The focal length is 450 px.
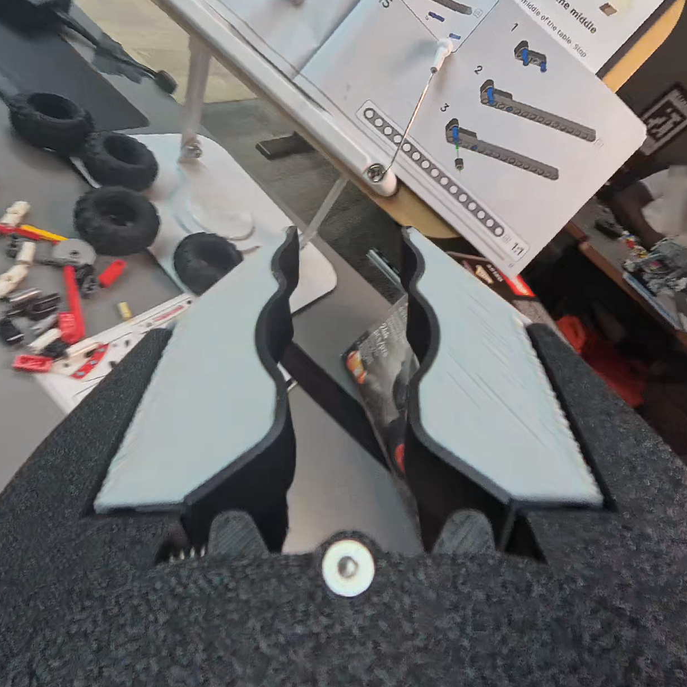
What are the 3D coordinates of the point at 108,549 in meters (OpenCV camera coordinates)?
(-0.029, 0.025, 0.062)

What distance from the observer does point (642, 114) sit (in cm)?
188.3

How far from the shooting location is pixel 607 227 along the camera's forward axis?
164.6cm

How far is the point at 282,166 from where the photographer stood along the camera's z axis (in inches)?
73.66

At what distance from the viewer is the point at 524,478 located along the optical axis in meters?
0.069

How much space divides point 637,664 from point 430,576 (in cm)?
2.1

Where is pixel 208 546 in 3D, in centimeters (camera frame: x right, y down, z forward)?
(-1.9, 2.8, 7.0)

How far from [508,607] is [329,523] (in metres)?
0.277

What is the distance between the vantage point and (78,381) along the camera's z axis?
0.271m

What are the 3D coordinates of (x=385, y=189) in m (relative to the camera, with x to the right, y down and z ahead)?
(0.027, -0.101, 0.276)

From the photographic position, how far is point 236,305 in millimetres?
100

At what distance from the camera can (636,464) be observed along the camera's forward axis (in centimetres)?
7.0

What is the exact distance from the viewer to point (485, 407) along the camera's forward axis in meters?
0.078

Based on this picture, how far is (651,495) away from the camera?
6.6 centimetres
